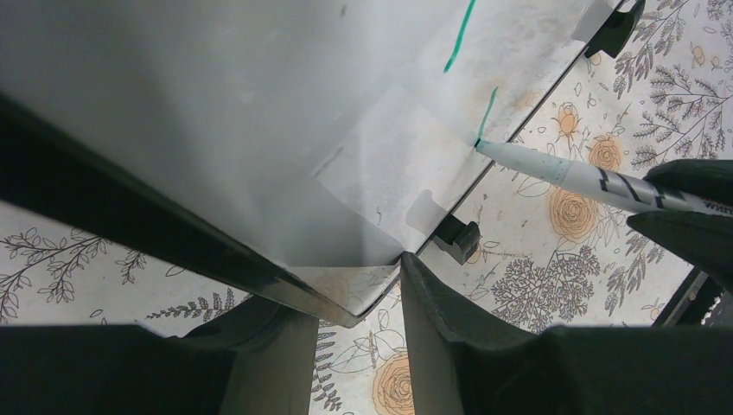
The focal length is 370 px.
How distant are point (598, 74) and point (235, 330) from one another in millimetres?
263

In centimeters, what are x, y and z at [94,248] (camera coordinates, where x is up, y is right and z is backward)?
(-1.5, -11.2, -15.0)

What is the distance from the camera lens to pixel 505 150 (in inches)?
5.11

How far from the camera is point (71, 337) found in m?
0.033

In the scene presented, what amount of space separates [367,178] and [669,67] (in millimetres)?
288

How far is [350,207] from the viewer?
0.085 meters

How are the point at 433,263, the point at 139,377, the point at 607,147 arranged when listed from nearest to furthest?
the point at 139,377
the point at 433,263
the point at 607,147

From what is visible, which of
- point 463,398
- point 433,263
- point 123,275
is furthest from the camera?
point 433,263

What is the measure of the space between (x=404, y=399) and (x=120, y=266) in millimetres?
150

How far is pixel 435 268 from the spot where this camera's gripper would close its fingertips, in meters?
0.064

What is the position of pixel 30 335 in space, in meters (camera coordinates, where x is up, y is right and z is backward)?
(-0.011, -0.031, -0.033)

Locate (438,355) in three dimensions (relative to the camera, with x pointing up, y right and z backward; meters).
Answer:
(-0.028, 0.014, -0.072)

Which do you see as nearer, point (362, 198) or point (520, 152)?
point (362, 198)

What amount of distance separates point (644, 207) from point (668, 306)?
210 millimetres

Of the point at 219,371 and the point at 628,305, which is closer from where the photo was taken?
the point at 219,371

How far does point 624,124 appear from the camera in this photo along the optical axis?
243 millimetres

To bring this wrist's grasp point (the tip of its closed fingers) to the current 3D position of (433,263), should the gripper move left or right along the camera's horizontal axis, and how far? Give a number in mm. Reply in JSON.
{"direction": "right", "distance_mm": 37}

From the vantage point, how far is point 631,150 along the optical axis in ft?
0.805

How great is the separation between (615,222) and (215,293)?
9.62 inches

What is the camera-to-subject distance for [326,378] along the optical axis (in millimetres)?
181

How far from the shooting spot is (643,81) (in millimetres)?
248

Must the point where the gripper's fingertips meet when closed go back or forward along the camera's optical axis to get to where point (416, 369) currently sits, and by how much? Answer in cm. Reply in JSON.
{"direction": "back", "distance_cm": 4.7}

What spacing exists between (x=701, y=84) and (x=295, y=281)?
333mm

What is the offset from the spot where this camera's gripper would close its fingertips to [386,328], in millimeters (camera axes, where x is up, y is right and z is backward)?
(-41, 12, -42)

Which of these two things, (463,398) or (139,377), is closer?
(139,377)

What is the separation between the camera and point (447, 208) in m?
0.166

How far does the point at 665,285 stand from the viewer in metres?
0.257
